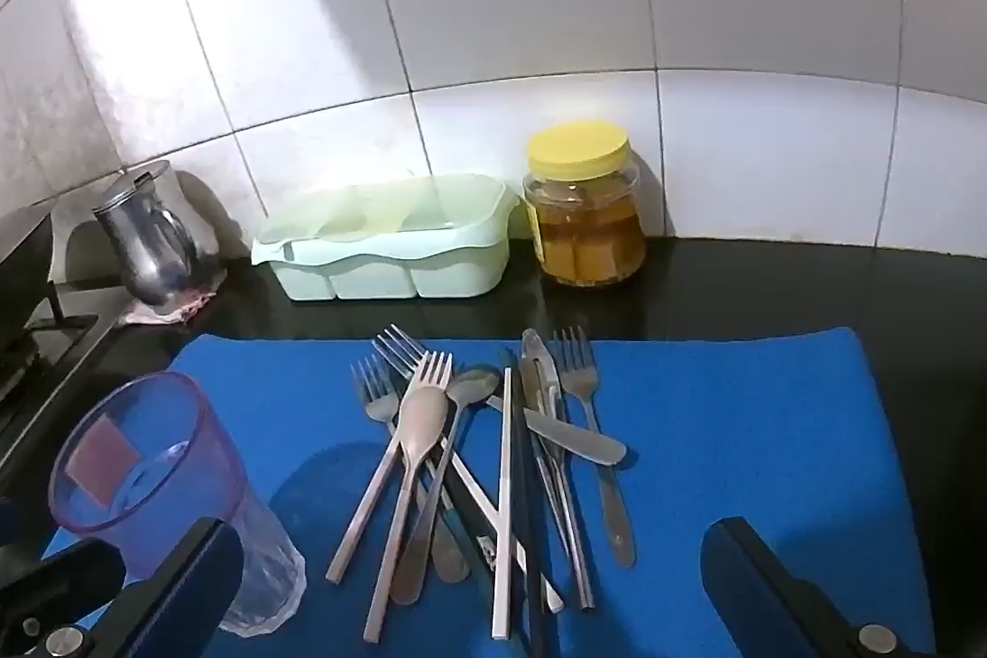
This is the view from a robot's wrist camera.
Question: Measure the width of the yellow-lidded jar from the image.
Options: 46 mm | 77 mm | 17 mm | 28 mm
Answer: 77 mm

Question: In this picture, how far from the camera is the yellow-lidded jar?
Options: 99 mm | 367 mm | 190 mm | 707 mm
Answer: 367 mm

